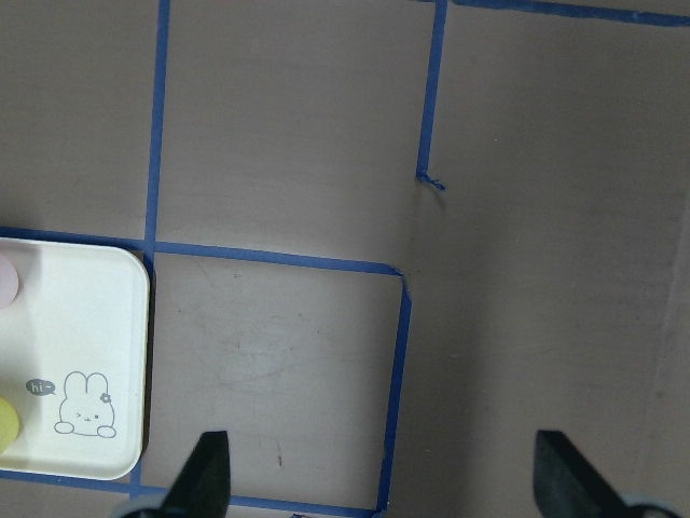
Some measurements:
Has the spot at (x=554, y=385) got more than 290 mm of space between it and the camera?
yes
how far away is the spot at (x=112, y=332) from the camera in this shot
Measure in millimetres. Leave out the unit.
469
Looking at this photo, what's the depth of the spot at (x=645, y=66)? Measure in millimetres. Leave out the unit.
435
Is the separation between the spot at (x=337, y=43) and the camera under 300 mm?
no
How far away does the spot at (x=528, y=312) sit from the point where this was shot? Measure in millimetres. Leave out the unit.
461
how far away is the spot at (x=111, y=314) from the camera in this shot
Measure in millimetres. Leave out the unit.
467
